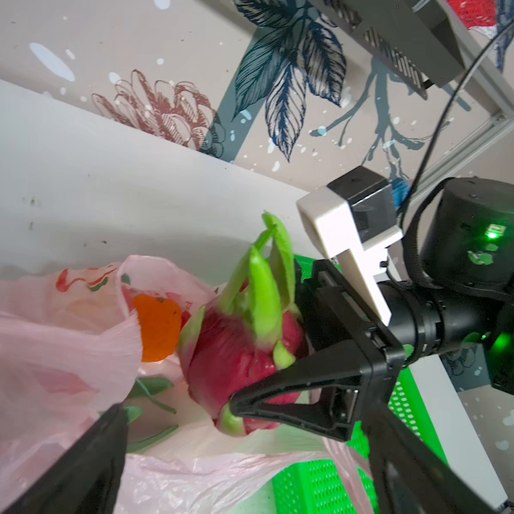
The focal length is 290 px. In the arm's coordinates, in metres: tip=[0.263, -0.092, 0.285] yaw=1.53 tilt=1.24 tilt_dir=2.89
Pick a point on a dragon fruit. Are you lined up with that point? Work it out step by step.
Dragon fruit: at (243, 336)
Where the gripper would land if lowered straight down: (93, 481)
Gap right in the image ≈ 0.025 m
Gap up in the image ≈ 0.050 m
Image right, in the arm's axes = (cos(yaw), sin(yaw)) = (cos(1.53), sin(1.53)) = (0.041, 0.999)
Image up, in the arm's axes = (-sin(yaw), cos(yaw)) = (-0.999, 0.041)
Move = gap right × image right + gap up × image up = 0.025 × (0.041, 0.999) + 0.050 × (-0.999, 0.041) = (-0.049, 0.027) m
Goal = tip + move = (0.263, -0.092) + (-0.049, 0.027) = (0.214, -0.065) m
Length of the move = √((-0.049)² + 0.027²) = 0.056 m
Lined up (within 0.02 m)? 0.056 ≥ 0.02, so no
